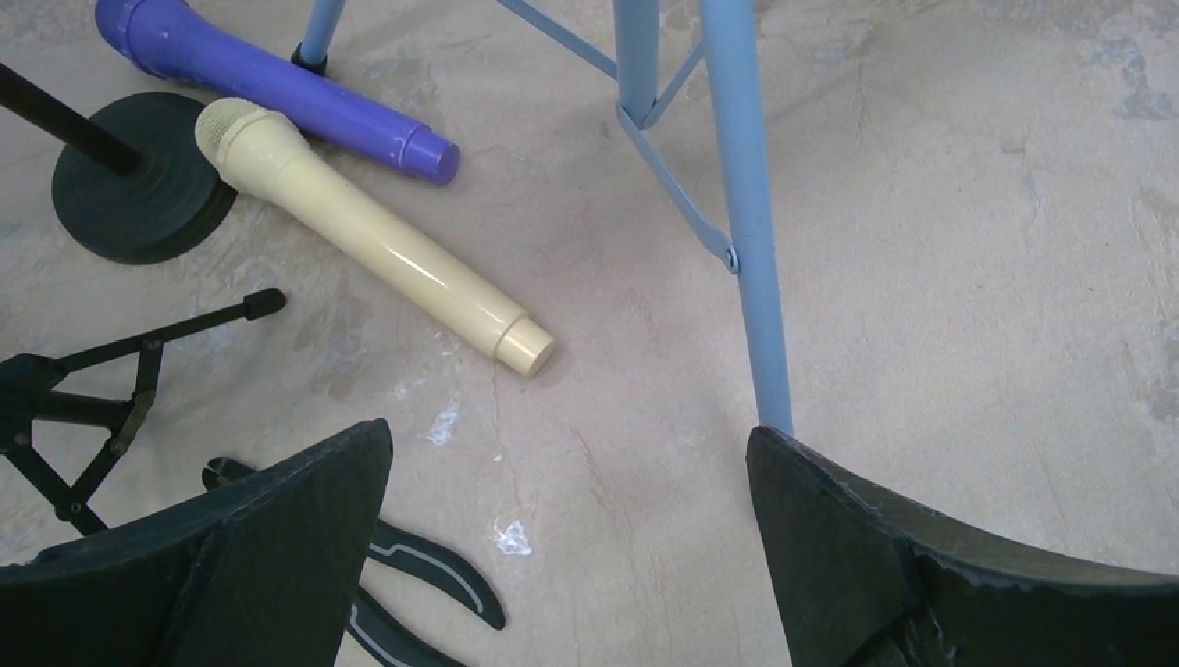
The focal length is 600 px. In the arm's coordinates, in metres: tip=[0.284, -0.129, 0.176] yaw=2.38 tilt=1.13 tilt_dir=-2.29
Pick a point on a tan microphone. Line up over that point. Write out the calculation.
Tan microphone: pixel (369, 243)
Where the gripper would land: (612, 476)
Gap right in the image ≈ -0.126 m
Gap up in the image ≈ 0.118 m
Image right, in the arm's axes = (cos(yaw), sin(yaw)) = (cos(2.38), sin(2.38)) = (-0.724, 0.690)
Image up, in the arm's axes = (-sin(yaw), cos(yaw)) = (-0.690, -0.724)
Move = gap right * image right + gap up * image up = -0.126 * (-0.724, 0.690) + 0.118 * (-0.690, -0.724) = (0.010, -0.172) m
New position = tip + move = (0.284, -0.129) + (0.010, -0.172) = (0.294, -0.301) m
Distance to move = sqrt(0.010^2 + (-0.172)^2) = 0.172 m
Lined up to begin with (within 0.02 m)? 0.172 >= 0.02, so no
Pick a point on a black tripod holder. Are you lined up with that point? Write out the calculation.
Black tripod holder: pixel (84, 405)
Where the gripper would land: (612, 476)
Gap right in the image ≈ -0.253 m
Gap up in the image ≈ 0.030 m
Image right, in the arm's axes = (cos(yaw), sin(yaw)) = (cos(2.38), sin(2.38)) = (-0.724, 0.690)
Image up, in the arm's axes = (-sin(yaw), cos(yaw)) = (-0.690, -0.724)
Move = gap right * image right + gap up * image up = -0.253 * (-0.724, 0.690) + 0.030 * (-0.690, -0.724) = (0.162, -0.196) m
New position = tip + move = (0.284, -0.129) + (0.162, -0.196) = (0.446, -0.325) m
Distance to move = sqrt(0.162^2 + (-0.196)^2) = 0.254 m
Lined up (within 0.02 m)? 0.254 >= 0.02, so no
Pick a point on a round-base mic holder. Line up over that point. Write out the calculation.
Round-base mic holder: pixel (131, 195)
Where the gripper would land: (612, 476)
Gap right in the image ≈ -0.279 m
Gap up in the image ≈ 0.158 m
Image right, in the arm's axes = (cos(yaw), sin(yaw)) = (cos(2.38), sin(2.38)) = (-0.724, 0.690)
Image up, in the arm's axes = (-sin(yaw), cos(yaw)) = (-0.690, -0.724)
Move = gap right * image right + gap up * image up = -0.279 * (-0.724, 0.690) + 0.158 * (-0.690, -0.724) = (0.093, -0.307) m
New position = tip + move = (0.284, -0.129) + (0.093, -0.307) = (0.377, -0.436) m
Distance to move = sqrt(0.093^2 + (-0.307)^2) = 0.321 m
Lined up to begin with (within 0.02 m)? 0.321 >= 0.02, so no
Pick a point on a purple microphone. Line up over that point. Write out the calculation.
Purple microphone: pixel (278, 84)
Where the gripper would land: (612, 476)
Gap right in the image ≈ -0.187 m
Gap up in the image ≈ 0.217 m
Image right, in the arm's axes = (cos(yaw), sin(yaw)) = (cos(2.38), sin(2.38)) = (-0.724, 0.690)
Image up, in the arm's axes = (-sin(yaw), cos(yaw)) = (-0.690, -0.724)
Move = gap right * image right + gap up * image up = -0.187 * (-0.724, 0.690) + 0.217 * (-0.690, -0.724) = (-0.014, -0.286) m
New position = tip + move = (0.284, -0.129) + (-0.014, -0.286) = (0.270, -0.415) m
Distance to move = sqrt((-0.014)^2 + (-0.286)^2) = 0.286 m
Lined up to begin with (within 0.02 m)? 0.286 >= 0.02, so no
